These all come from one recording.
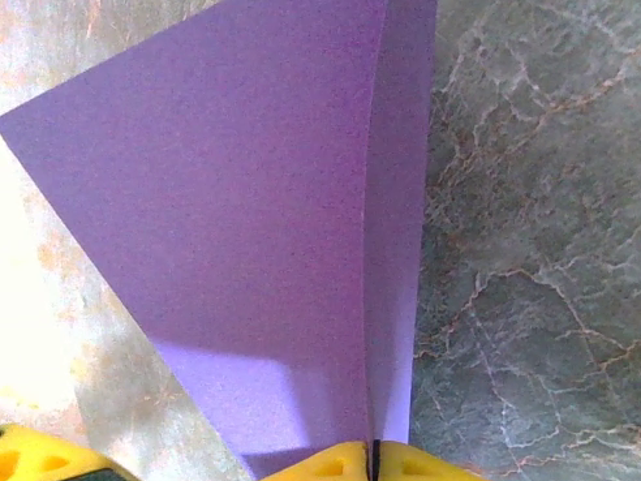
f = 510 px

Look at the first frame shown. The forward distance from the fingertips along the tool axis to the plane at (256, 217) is 0.023 m.
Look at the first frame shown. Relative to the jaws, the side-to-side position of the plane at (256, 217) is 0.023 m left.
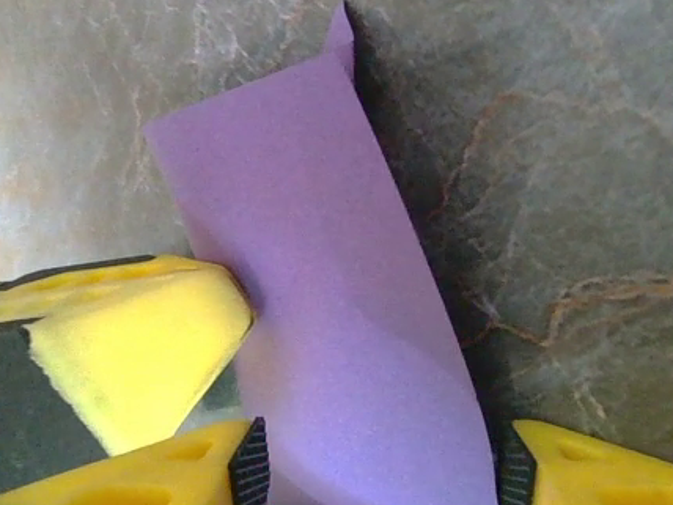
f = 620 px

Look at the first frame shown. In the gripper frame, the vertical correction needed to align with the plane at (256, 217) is 0.041 m up.
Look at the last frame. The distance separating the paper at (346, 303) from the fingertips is 0.026 m.
